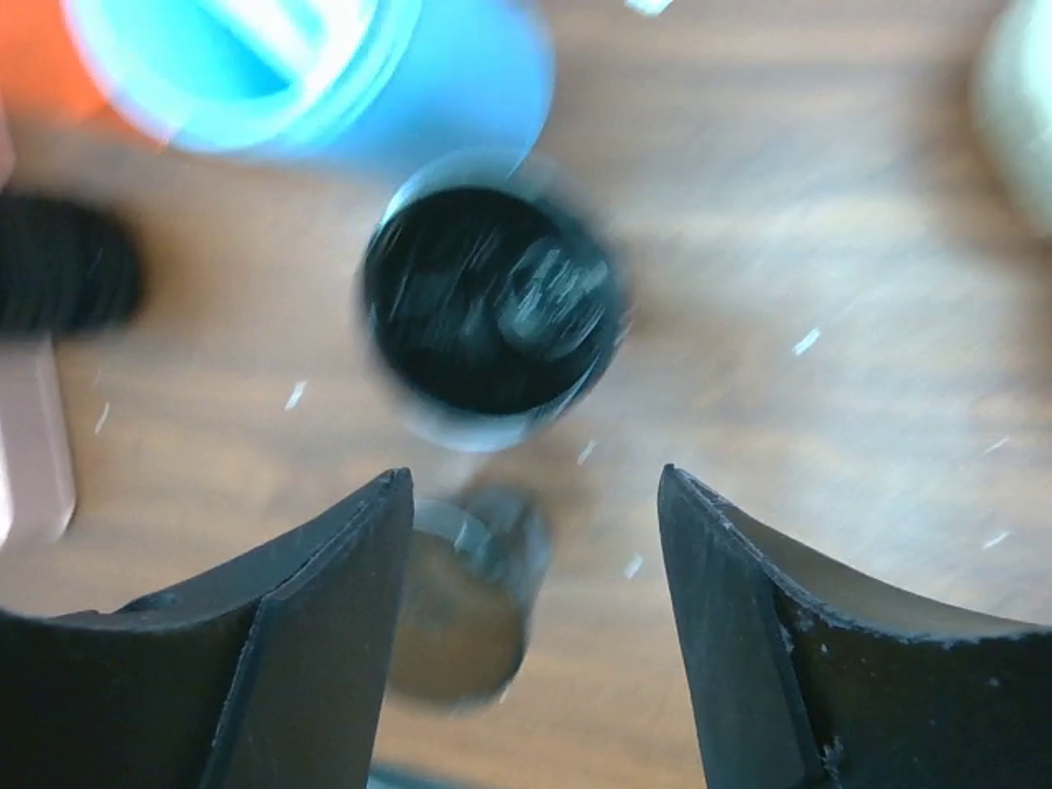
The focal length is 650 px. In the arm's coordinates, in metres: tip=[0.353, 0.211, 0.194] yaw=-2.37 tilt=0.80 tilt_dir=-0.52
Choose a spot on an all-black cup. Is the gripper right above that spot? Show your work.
All-black cup: at (495, 288)
Where the gripper would land: (635, 401)
Error right in the picture ≈ -0.036 m
Error up in the picture ≈ 0.049 m
Picture right, in the arm's axes = (cos(yaw), sin(yaw)) = (cos(-2.37), sin(-2.37)) = (-0.717, -0.697)
Picture up, in the arm's axes = (-sin(yaw), cos(yaw)) = (0.697, -0.717)
Move = error right * picture right + error up * picture up = -0.036 * (-0.717, -0.697) + 0.049 * (0.697, -0.717) = (0.060, -0.010) m
Goal = tip + move = (0.353, 0.211) + (0.060, -0.010) = (0.413, 0.201) m
Distance to move = sqrt(0.060^2 + (-0.010)^2) = 0.061 m
Lined up (within 0.02 m)? 0.061 >= 0.02, so no
